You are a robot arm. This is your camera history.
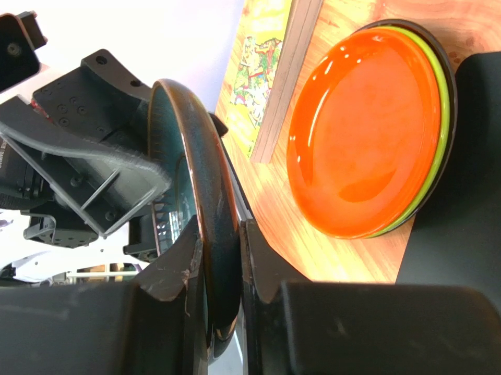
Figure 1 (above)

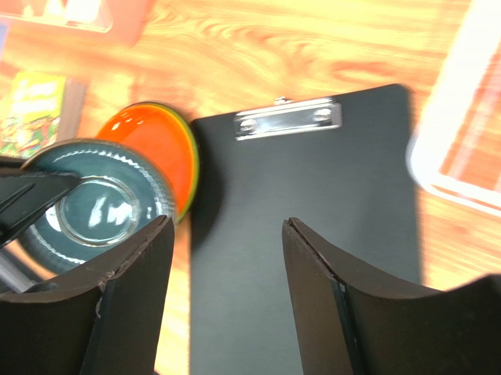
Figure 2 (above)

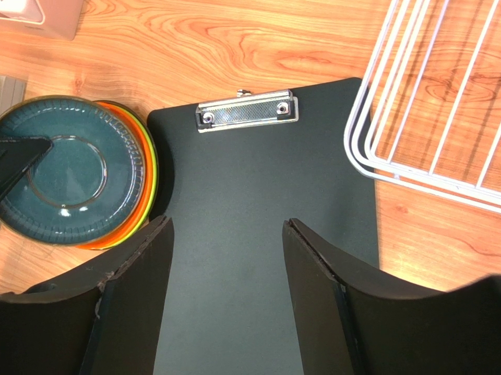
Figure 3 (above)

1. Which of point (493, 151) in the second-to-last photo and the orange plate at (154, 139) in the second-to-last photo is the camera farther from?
orange plate at (154, 139) in the second-to-last photo
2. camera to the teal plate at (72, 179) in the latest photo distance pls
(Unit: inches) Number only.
11.7
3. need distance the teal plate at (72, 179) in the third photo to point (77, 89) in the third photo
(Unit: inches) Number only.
5.6
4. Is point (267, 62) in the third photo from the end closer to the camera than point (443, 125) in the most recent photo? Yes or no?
no
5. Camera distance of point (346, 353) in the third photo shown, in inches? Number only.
2.8
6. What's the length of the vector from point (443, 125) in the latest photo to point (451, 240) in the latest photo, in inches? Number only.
3.5
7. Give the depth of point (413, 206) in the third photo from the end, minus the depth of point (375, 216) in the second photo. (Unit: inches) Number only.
-3.4
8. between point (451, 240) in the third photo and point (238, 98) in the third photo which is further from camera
point (238, 98) in the third photo
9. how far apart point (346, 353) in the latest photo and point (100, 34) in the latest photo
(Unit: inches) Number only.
16.4
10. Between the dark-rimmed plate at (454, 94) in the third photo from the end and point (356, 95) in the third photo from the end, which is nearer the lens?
dark-rimmed plate at (454, 94) in the third photo from the end
